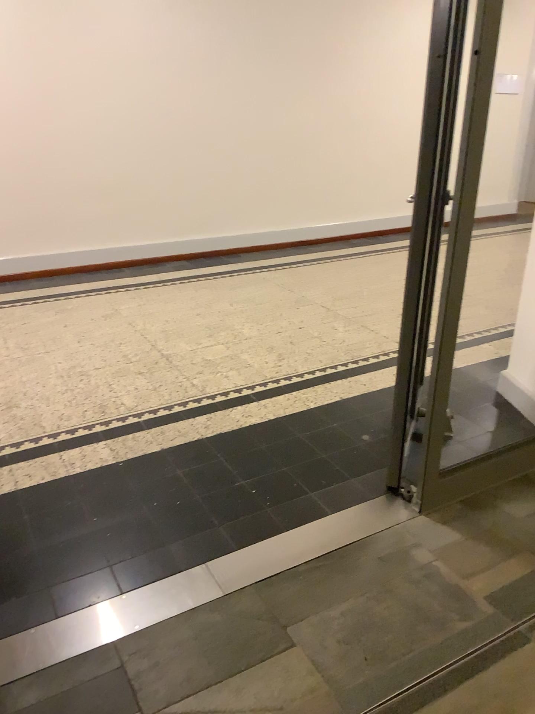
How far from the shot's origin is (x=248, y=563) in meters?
1.99

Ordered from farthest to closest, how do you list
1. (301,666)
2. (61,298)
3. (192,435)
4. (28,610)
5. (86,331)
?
(61,298), (86,331), (192,435), (28,610), (301,666)

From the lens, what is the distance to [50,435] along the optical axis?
276 centimetres

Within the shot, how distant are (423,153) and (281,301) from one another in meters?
2.37

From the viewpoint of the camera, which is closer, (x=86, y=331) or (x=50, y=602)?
(x=50, y=602)

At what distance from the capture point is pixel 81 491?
2355 mm

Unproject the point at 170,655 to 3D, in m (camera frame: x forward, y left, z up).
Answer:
(1.65, 0.27, -0.85)

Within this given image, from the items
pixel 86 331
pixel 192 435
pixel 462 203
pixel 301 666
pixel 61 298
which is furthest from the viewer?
pixel 61 298

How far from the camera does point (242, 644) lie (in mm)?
1687

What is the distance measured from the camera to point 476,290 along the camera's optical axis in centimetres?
434

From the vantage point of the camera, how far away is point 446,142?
7.29 feet

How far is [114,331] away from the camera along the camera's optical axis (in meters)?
4.00

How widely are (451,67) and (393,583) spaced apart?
5.90 feet

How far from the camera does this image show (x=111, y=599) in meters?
1.84

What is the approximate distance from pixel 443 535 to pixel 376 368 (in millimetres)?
1489

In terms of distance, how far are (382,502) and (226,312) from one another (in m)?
2.35

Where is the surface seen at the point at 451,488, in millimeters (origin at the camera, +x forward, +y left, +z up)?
(2367, -741, -555)

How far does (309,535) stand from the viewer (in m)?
2.12

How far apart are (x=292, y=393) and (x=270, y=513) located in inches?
40.8

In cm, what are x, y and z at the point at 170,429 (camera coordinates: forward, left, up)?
(282, 46, -38)

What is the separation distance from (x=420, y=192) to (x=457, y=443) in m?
1.10

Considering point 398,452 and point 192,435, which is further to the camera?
point 192,435

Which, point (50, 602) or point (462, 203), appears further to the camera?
point (462, 203)
